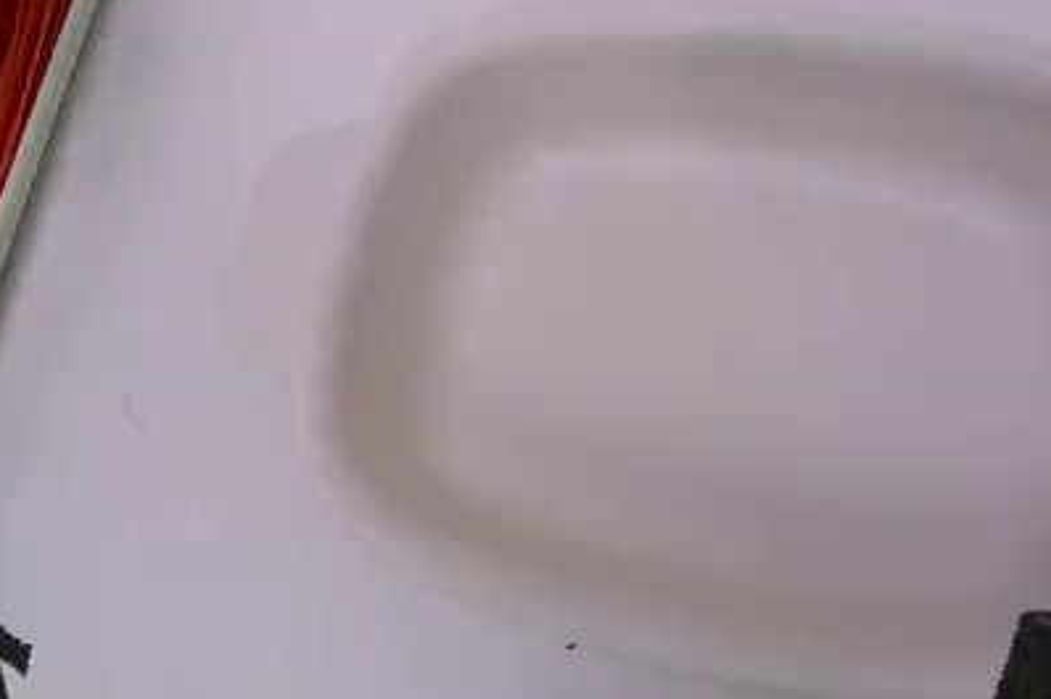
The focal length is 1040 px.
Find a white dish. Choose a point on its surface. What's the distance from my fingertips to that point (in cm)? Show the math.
Where the fingertips would meet: at (512, 678), depth ≈ 9.5 cm
White dish: at (775, 360), depth ≈ 25.7 cm
Forward = object depth − fingertip depth = 25.7 − 9.5 = 16.2 cm
Right of the fingertips ≈ 6.6 cm
Down from the fingertips ≈ -2.0 cm
Total distance = √(forward² + right² + down²) = √(16.2² + 6.6² + (-2.0)²) = 17.6 cm
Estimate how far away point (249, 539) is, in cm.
27.7
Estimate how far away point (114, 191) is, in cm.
32.0
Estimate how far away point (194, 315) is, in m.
0.301
